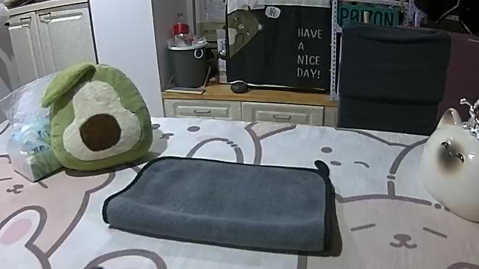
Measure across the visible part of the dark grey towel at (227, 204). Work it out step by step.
Actual span ≈ 30.6 cm
Edge pixels: (106, 200), (333, 208)
Apparent span = √((333 - 106)² + (208 - 200)²) = 227 px
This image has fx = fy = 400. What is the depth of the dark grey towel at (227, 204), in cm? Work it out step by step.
Distance = focal length · actual span / apparent span = 400 · 30.6 / 227 = 53.9 cm
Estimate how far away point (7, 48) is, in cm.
119.8
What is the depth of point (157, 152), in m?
0.705
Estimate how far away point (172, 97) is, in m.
2.438
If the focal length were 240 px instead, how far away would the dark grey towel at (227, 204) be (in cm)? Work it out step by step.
Distance = focal length · actual span / apparent span = 240 · 30.6 / 227 = 32.4 cm
